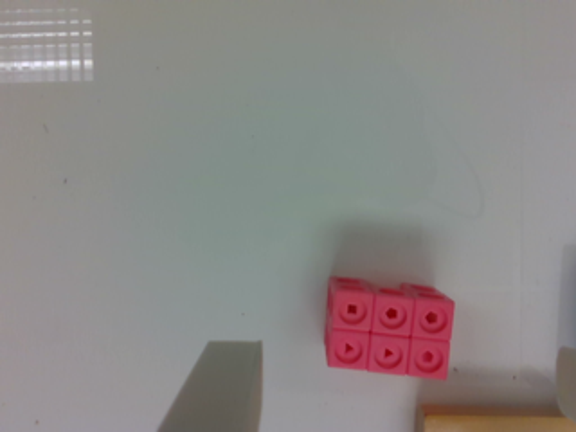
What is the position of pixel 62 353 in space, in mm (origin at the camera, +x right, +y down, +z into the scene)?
(-128, 78, 314)

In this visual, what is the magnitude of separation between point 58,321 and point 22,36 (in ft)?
0.519

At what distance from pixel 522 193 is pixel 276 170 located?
136 millimetres

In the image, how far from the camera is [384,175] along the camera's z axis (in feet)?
1.003

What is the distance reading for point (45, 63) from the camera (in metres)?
0.305

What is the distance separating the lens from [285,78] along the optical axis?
0.997 feet

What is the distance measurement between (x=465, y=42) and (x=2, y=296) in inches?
11.49

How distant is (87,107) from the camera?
30.6 cm

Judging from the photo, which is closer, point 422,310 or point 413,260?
point 422,310

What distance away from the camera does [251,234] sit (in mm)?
308

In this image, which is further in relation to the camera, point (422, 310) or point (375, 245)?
point (375, 245)

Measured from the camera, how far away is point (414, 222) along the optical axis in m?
0.307

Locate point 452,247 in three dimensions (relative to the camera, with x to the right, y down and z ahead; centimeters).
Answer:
(9.1, 1.8, 30.7)

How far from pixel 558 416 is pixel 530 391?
0.020 meters

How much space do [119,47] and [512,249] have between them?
0.243m

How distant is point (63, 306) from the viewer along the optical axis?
31.2cm

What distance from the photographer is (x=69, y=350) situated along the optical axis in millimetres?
313

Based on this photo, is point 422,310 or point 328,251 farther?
point 328,251

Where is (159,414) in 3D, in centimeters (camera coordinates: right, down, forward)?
(-7.4, 11.3, 31.5)

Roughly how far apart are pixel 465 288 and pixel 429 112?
100mm

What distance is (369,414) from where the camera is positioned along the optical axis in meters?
0.314
